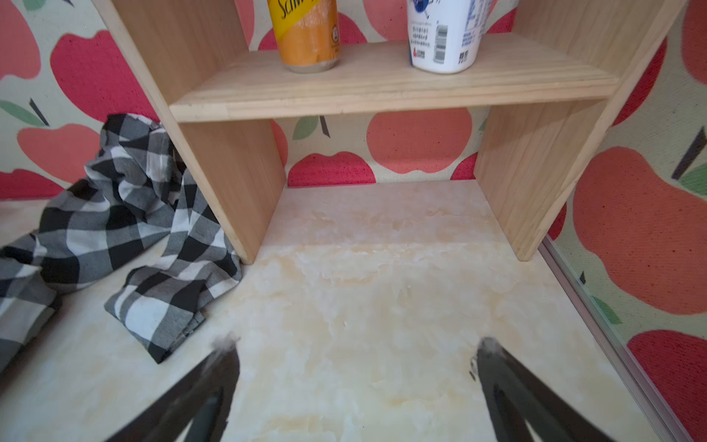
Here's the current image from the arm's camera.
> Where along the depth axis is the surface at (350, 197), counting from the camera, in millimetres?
465 mm
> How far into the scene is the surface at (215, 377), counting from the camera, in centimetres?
8.4 cm
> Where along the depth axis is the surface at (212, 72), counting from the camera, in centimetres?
28.2 cm
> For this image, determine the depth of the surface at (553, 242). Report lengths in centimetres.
42.2 cm
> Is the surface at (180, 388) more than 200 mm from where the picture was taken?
no
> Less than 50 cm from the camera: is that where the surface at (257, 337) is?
yes
